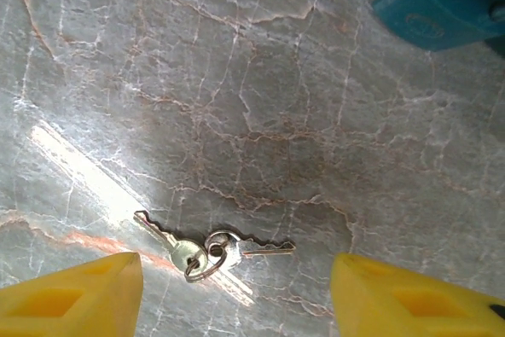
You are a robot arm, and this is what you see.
Q1. Would cropping away the left half of this picture keep the teal-bodied padlock at (437, 10) in view?
A1. Yes.

Q2. Tapping the teal-bodied padlock at (437, 10) on its right side as the camera sees it: will that move the teal-bodied padlock at (437, 10) away from the small pale metal key at (182, 256)?
A2. No.

